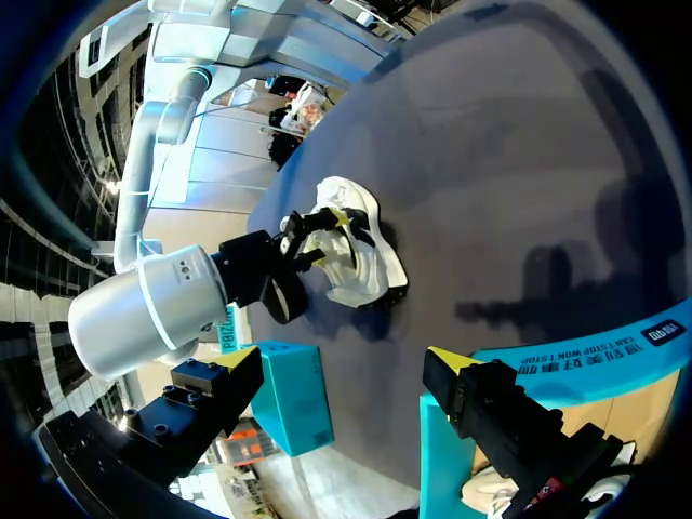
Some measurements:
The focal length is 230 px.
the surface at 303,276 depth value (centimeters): 64
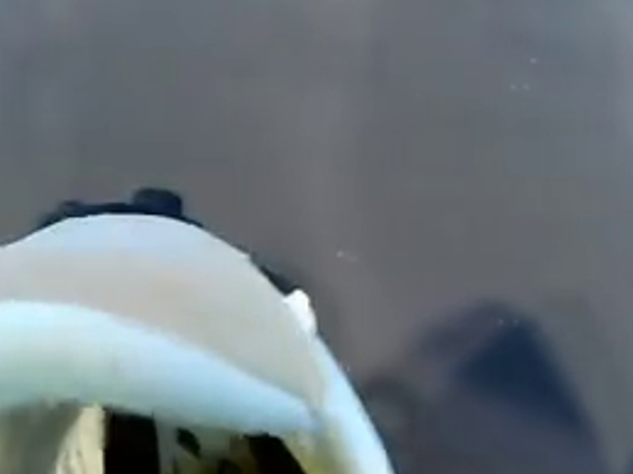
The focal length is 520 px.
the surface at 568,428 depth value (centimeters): 17
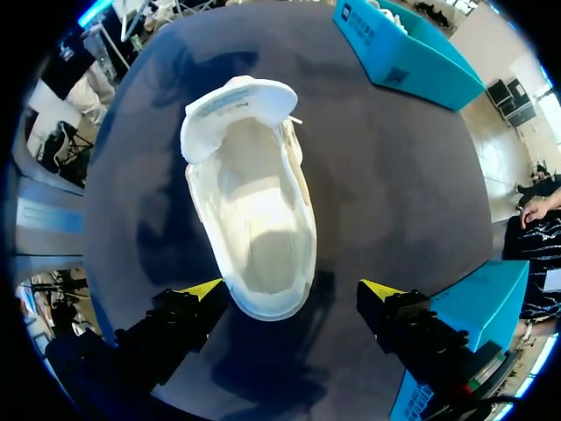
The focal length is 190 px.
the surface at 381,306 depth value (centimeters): 7
